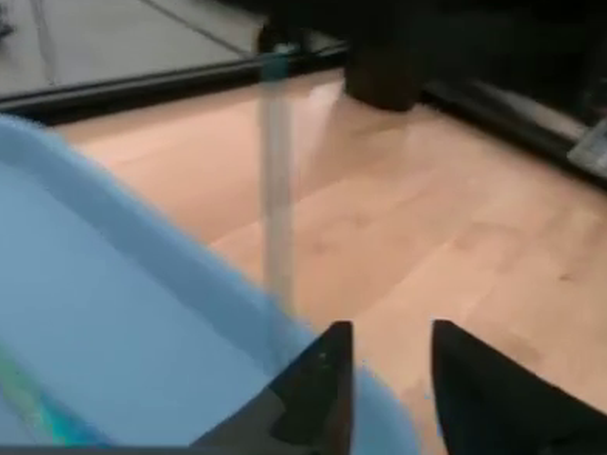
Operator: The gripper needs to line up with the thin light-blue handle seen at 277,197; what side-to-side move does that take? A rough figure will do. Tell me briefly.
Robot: Approximately 6 centimeters left.
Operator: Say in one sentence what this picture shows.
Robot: A blurry close-up shows black gripper fingers over the edge of a light blue, tray-like object on a pale wooden surface.
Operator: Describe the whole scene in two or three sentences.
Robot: A light blue, tray-like object with a rounded rim fills the left side, with a bit of green and teal visible at its lower left, and a thin, pale blue upright strip stands near its edge. Two black gripper fingers reach in from the bottom over a light wood-grain surface. Dark objects, including a black cylindrical shape, are blurred in the background.
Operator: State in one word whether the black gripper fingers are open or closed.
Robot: Open
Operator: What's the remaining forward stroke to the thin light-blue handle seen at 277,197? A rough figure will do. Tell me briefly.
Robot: Roughly 25 centimeters ahead of the tips.
